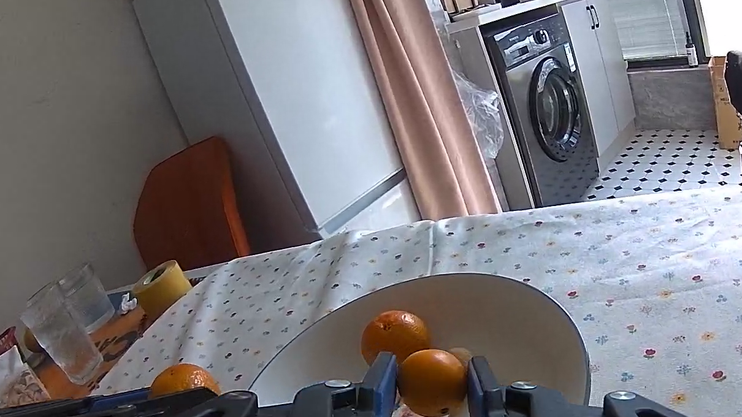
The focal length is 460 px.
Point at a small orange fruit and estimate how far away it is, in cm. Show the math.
Pixel: (397, 332)
Endpoints: (361, 337), (428, 336)
Apparent size = sqrt((428 - 361)**2 + (337 - 336)**2) = 67 px
Real size ~ 4.2 cm
Depth = focal length * real size / apparent size = 460 * 4.2 / 67 = 28.8 cm
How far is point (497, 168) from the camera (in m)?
1.59
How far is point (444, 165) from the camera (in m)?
1.22
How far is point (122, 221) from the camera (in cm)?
113.4
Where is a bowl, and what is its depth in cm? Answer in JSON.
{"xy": [506, 321], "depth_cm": 26.5}
